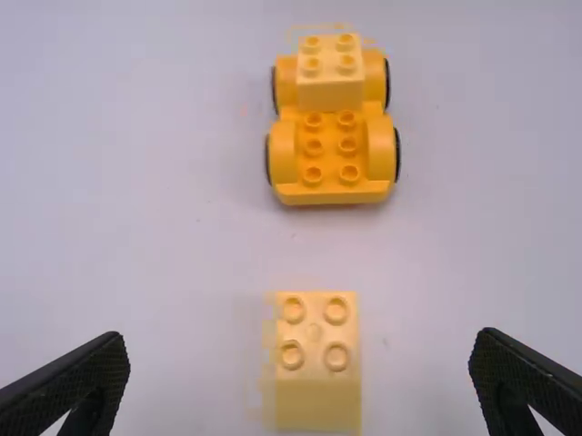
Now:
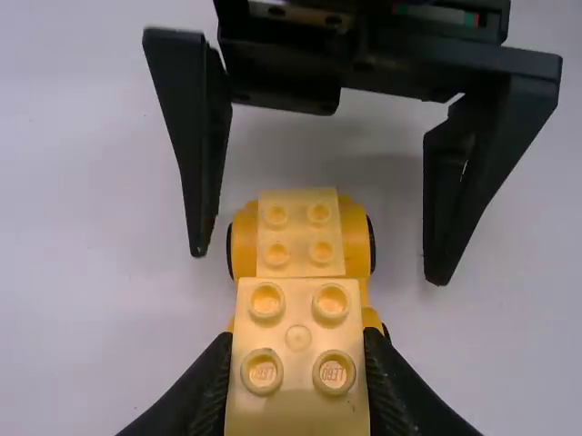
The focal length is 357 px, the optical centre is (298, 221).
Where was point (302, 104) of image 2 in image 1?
out of view
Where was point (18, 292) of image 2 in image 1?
[105, 131]
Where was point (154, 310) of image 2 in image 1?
[210, 141]
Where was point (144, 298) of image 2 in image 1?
[202, 133]
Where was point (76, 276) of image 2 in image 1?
[149, 120]
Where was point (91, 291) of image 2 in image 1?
[161, 129]
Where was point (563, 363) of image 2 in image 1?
[545, 174]
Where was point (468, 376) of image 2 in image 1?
[464, 182]
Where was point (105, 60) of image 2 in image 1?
out of view
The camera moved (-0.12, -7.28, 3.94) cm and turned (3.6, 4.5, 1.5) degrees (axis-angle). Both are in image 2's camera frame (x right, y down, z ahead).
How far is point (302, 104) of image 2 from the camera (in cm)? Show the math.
In image 1: out of view, so can't triangulate
Depth by eye ≈ 15.9 cm
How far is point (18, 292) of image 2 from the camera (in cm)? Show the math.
In image 1: (105, 131)
Lens distortion: small
Without the rotation = (105, 131) rotated by (-3.6, -4.5, -1.5) degrees = (68, 156)
Disparity in y = 156 - 292 = -136 px
Pixels from centre = 156 - 221 = -65 px
Depth = (focal length · move down - pixels from centre · move ahead) / disparity = (357 · (-7.28) - (-65) · 3.94) / (-136) = (-2598.96 - (-256.1)) / (-136) = -2342.86 / (-136) = 17.2 cm
